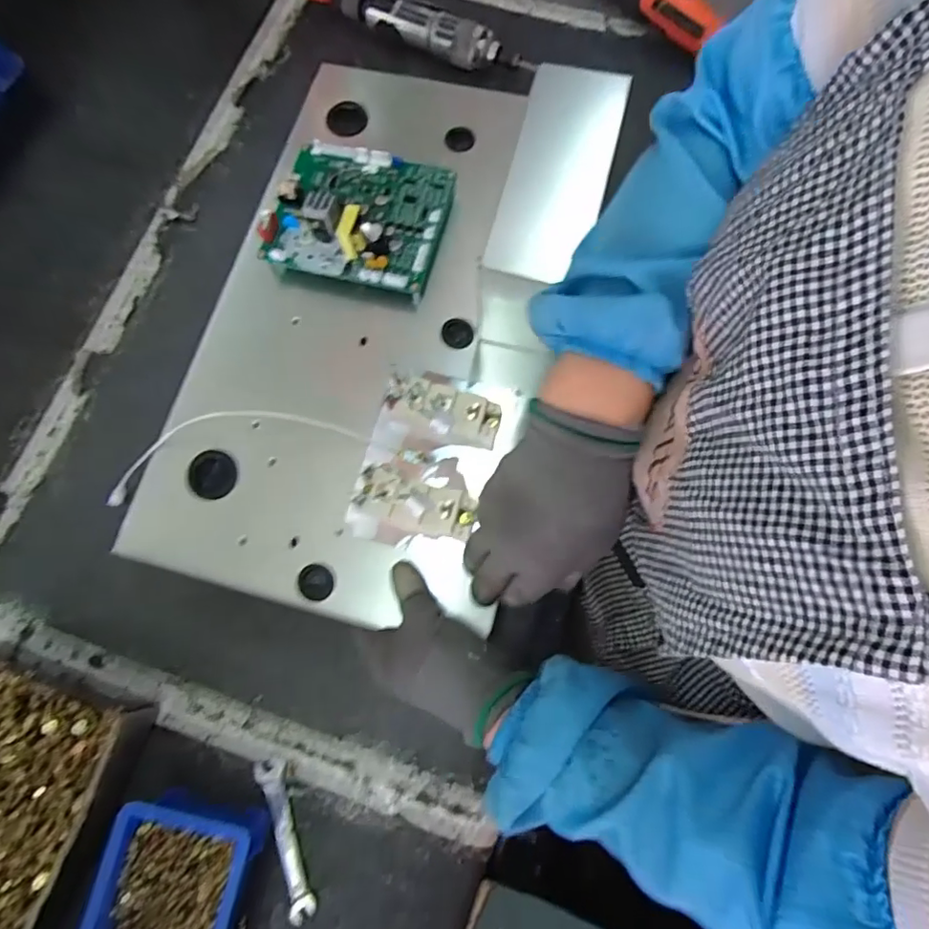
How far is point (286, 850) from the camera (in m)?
0.443
